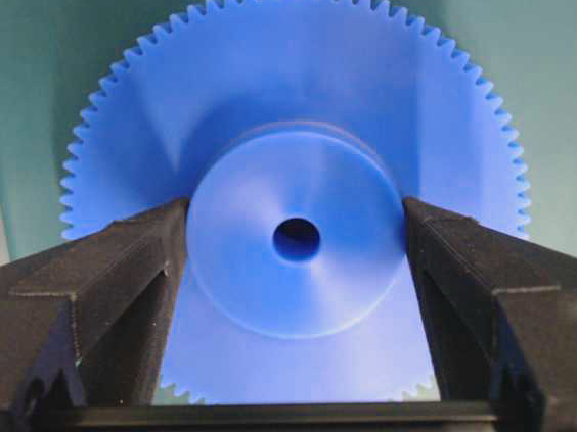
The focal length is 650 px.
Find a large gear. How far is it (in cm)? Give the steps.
Pixel: (307, 288)
Endpoints: (62, 197), (524, 189)
Size in the image = sqrt((524 - 62)^2 + (197 - 189)^2) = 462 px
True size: about 12.0 cm
Distance = focal length * true size / size in the image = 650 * 12.0 / 462 = 16.9 cm
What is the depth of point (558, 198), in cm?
18.8
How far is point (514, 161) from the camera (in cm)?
17.0
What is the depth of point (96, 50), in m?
0.173
